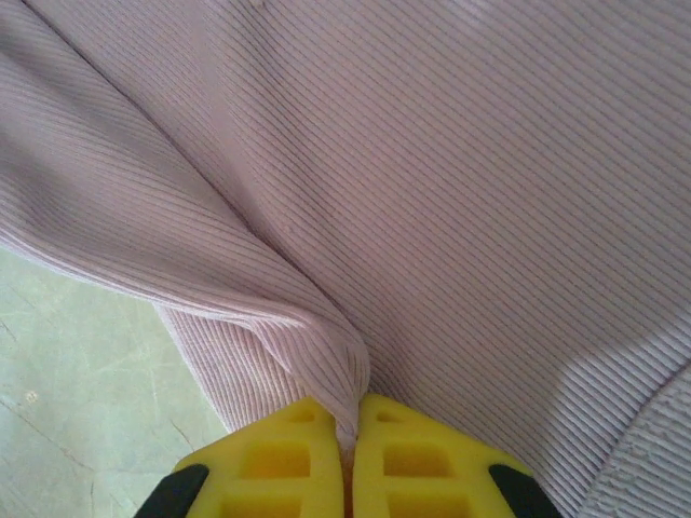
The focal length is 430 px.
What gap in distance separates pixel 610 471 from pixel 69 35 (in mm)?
167

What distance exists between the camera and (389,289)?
9.4 cm

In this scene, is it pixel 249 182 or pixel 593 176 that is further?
pixel 249 182

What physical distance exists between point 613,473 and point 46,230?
0.14 m

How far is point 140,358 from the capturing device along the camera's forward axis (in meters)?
0.13

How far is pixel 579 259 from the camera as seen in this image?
0.266 feet

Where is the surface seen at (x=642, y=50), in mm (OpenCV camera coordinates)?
(52, -36, 72)

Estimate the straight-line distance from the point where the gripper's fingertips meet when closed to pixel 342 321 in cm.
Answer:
2.2

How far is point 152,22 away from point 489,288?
103mm

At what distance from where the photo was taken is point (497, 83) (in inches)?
3.16

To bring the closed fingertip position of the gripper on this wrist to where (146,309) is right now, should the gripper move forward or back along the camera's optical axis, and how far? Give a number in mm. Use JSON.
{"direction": "forward", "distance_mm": 29}

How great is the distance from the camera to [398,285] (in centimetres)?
9.3

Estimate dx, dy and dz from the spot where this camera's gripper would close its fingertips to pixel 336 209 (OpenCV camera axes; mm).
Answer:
(-2, -46, 3)

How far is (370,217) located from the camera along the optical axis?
0.09m

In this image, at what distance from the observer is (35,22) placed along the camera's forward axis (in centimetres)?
11.4

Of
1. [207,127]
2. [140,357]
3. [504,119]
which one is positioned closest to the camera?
[504,119]

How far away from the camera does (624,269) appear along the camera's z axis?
0.258ft

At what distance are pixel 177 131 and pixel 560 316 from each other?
99mm

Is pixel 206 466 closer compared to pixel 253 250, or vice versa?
pixel 206 466

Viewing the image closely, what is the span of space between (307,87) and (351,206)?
1.10 inches

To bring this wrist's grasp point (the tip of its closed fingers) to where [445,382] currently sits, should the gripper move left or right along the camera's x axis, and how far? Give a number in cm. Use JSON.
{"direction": "right", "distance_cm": 2.2}

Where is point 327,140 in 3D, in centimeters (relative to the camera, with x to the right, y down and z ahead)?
(-0.3, -2.6, 9.4)

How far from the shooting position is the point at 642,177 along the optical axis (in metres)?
0.07

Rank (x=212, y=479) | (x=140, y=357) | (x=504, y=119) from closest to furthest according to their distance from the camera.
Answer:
1. (x=212, y=479)
2. (x=504, y=119)
3. (x=140, y=357)

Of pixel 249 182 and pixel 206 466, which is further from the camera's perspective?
pixel 249 182

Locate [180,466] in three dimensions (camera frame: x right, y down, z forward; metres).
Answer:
(-0.024, 0.031, 0.064)

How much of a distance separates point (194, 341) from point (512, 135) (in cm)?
8.9
